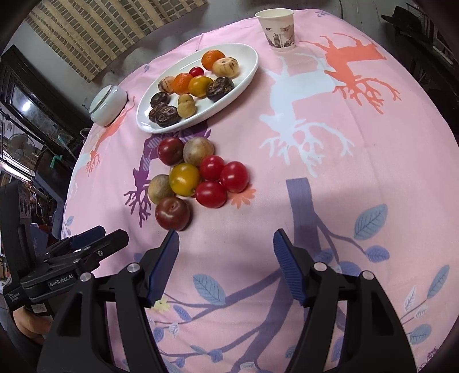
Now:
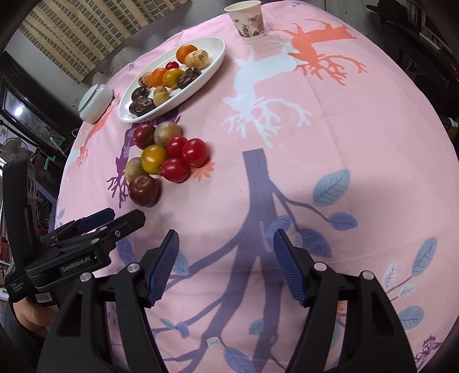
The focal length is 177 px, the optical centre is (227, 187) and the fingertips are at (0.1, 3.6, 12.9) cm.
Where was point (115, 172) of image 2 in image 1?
[133, 186]
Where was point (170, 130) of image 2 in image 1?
[203, 148]
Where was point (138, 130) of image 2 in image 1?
[164, 144]
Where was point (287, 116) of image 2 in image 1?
[330, 144]
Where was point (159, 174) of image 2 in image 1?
[190, 196]
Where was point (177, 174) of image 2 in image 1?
[214, 200]
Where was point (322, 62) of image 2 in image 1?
[360, 86]
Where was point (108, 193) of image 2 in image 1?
[126, 208]
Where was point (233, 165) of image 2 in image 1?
[276, 194]
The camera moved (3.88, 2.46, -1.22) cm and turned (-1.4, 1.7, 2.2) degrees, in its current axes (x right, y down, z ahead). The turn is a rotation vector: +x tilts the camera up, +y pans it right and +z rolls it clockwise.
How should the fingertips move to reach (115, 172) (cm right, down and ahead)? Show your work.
Match in image 1: (133, 186)
Lens distortion: too large to triangulate
Depth ≈ 27.8 cm
Right of the camera ≈ -20.6 cm
Down from the camera ≈ -2.8 cm
Offset = (right, down, depth) − fingertips = (-20.6, -2.8, 27.8) − (0.1, 3.6, 12.9) = (-20.7, -6.4, 14.9) cm
If I closed now, would that point be between the fingertips? no
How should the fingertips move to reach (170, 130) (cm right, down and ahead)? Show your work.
Match in image 1: (203, 148)
Lens distortion: too large to triangulate
Depth ≈ 21.6 cm
Right of the camera ≈ -7.5 cm
Down from the camera ≈ -7.6 cm
Offset = (right, down, depth) − fingertips = (-7.5, -7.6, 21.6) − (0.1, 3.6, 12.9) = (-7.6, -11.2, 8.7) cm
If I closed now, would that point be between the fingertips? no
